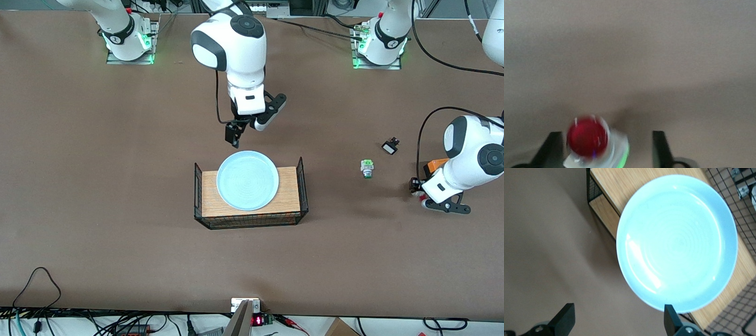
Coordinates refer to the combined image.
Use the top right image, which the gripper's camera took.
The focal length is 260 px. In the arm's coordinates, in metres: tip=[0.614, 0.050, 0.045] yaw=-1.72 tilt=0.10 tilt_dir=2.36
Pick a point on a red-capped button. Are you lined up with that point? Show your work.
Red-capped button: pixel (588, 138)
Spot straight below the gripper: (609, 138)
Offset right in the image ≈ -0.013 m
Offset up in the image ≈ 0.002 m
Image right, in the arm's axes = (cos(yaw), sin(yaw)) = (cos(-1.72), sin(-1.72)) = (-0.149, -0.989)
Image up, in the arm's axes = (-sin(yaw), cos(yaw)) = (0.989, -0.149)
Move = offset right × image right + offset up × image up = -0.013 × (-0.149, -0.989) + 0.002 × (0.989, -0.149) = (0.004, 0.013) m
New position = tip + move = (0.614, 0.050) + (0.004, 0.013) = (0.618, 0.063) m
Distance to move = √(0.004² + 0.013²) = 0.014 m
Lined up (within 0.02 m)? 0.014 < 0.02, so yes
